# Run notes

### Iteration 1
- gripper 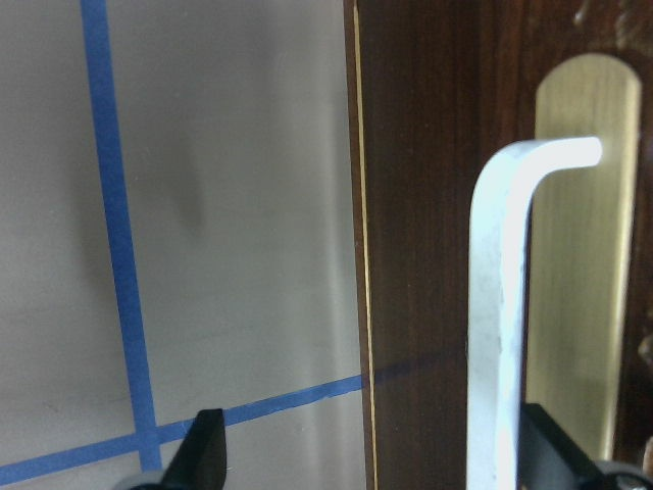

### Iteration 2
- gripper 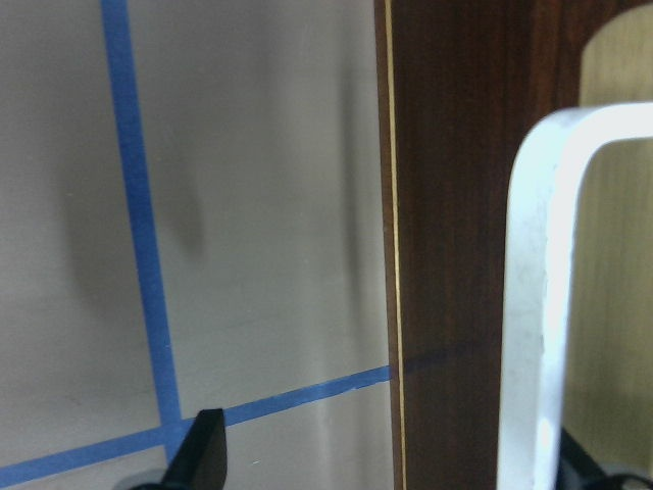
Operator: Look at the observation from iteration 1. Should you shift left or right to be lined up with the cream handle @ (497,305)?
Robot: right
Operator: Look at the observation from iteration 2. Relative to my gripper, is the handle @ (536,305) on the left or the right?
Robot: right
